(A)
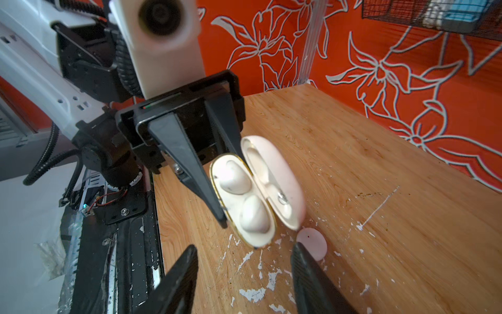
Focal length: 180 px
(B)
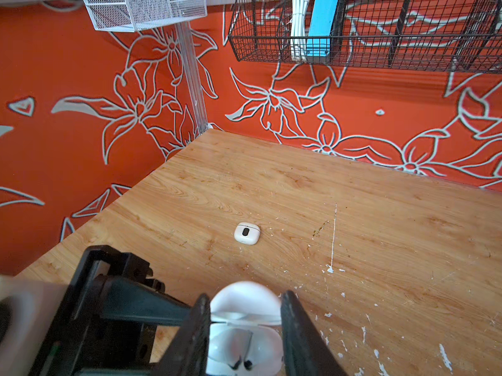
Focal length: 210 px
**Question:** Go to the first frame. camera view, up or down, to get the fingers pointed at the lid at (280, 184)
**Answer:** Up.

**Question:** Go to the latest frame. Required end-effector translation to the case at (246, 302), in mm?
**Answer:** Right by 1 mm, then down by 19 mm, then forward by 13 mm.

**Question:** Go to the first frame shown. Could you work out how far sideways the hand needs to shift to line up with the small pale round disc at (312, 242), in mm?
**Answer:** Right by 114 mm.

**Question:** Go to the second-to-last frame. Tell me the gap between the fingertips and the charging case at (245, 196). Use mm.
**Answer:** 27 mm.

